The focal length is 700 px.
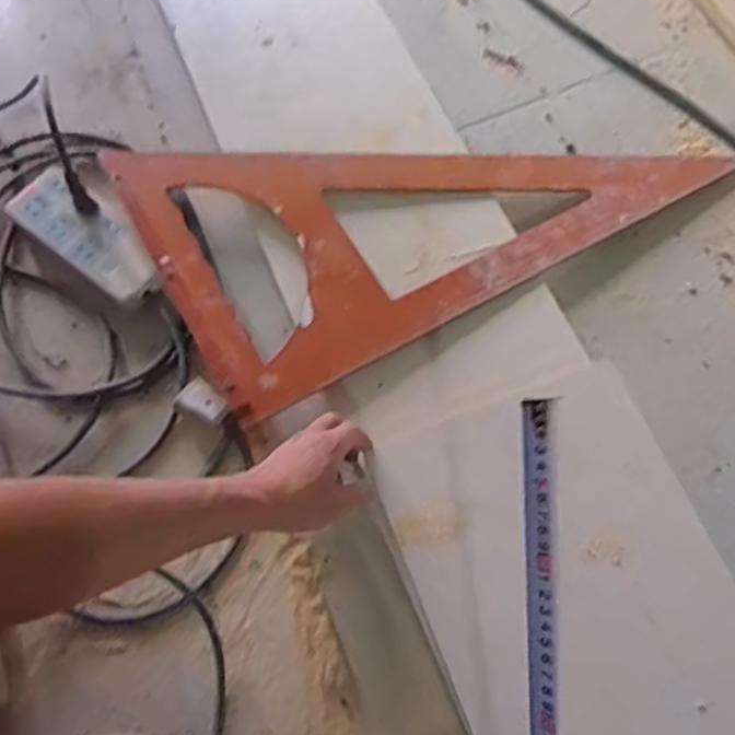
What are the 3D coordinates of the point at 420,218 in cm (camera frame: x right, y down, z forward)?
(5.8, -16.2, 75.3)

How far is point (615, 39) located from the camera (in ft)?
2.811

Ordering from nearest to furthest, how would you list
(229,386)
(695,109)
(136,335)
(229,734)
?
(229,734) < (229,386) < (136,335) < (695,109)

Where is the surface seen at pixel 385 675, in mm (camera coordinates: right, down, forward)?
(15, 261, 590)

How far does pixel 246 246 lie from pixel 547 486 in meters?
0.451

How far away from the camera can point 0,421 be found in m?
0.698

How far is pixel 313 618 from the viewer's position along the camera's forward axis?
2.003ft

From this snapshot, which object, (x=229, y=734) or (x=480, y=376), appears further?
(x=480, y=376)

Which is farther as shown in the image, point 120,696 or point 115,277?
point 115,277

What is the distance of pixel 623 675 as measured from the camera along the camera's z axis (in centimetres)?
57.0

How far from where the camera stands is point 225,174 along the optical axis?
29.93 inches

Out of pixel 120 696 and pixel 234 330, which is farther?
pixel 234 330

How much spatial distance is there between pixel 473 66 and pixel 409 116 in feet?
0.421

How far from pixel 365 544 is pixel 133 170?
0.465 metres

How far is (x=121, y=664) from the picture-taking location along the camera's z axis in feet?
1.985

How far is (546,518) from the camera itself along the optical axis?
429 millimetres

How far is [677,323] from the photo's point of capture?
707 millimetres

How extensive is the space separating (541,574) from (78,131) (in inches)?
28.80

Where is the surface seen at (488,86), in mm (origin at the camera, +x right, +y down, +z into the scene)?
(145, -336, 831)

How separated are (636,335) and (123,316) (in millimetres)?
526

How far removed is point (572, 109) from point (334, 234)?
333 millimetres

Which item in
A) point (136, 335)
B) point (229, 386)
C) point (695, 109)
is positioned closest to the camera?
point (229, 386)

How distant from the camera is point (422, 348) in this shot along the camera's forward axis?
67.9cm
